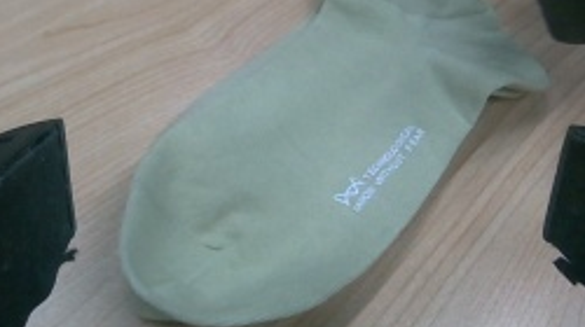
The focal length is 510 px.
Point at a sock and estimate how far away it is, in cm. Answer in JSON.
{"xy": [317, 171], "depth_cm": 17.9}
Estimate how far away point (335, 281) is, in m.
0.15
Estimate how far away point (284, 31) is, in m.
0.22
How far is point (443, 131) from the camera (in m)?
0.18
